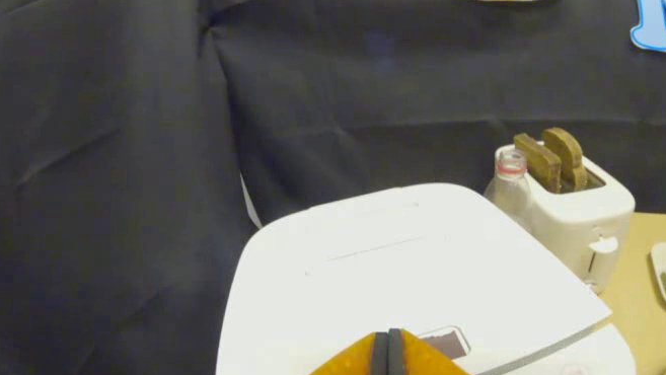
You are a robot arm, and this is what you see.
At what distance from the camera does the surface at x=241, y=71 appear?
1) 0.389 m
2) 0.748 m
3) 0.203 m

2

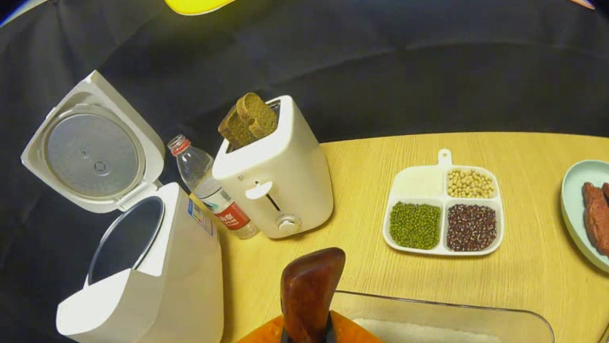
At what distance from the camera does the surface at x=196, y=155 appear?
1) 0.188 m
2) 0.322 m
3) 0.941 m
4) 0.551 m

2

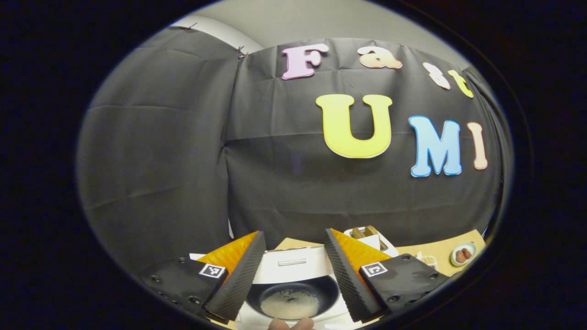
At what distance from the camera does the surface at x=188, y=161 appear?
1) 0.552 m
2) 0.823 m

1

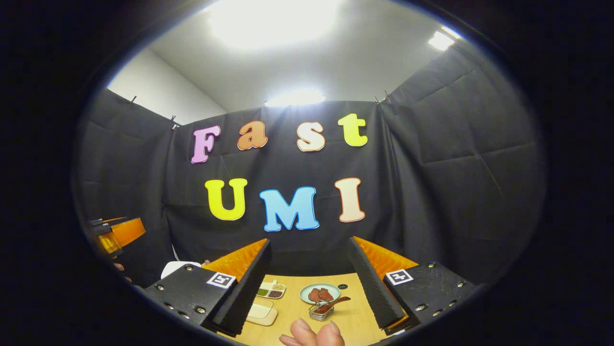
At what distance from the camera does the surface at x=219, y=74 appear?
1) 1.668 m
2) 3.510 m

1

